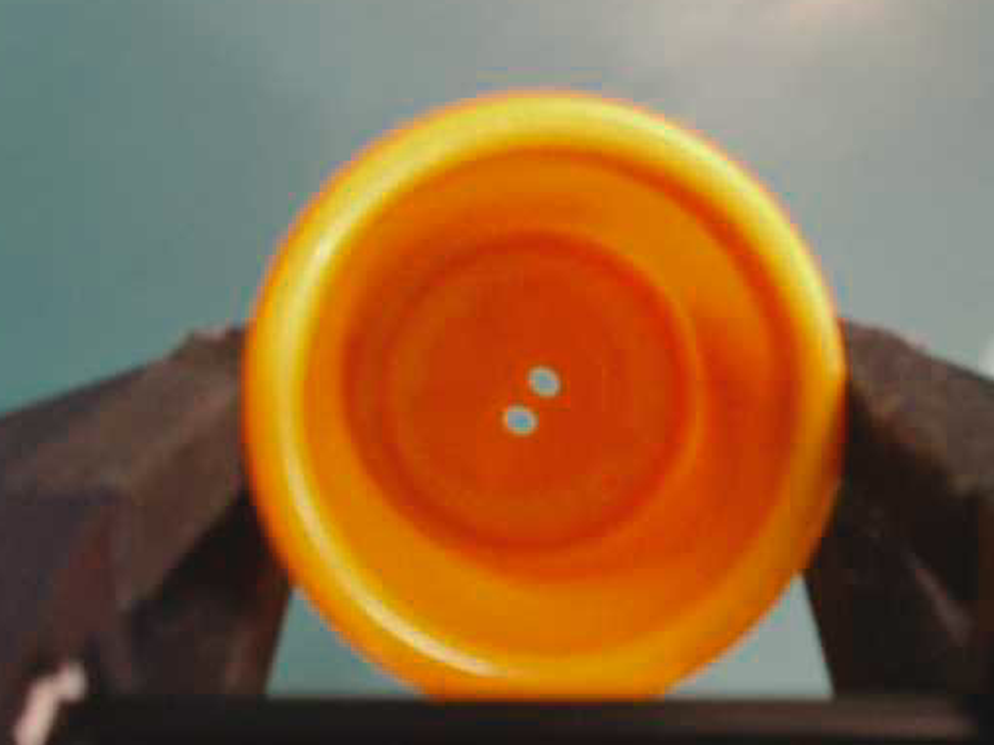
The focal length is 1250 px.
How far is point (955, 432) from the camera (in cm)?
9.8
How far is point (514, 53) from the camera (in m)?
0.286
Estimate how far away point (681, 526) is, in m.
0.134
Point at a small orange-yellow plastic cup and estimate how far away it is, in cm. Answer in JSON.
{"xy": [628, 447], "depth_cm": 15.5}
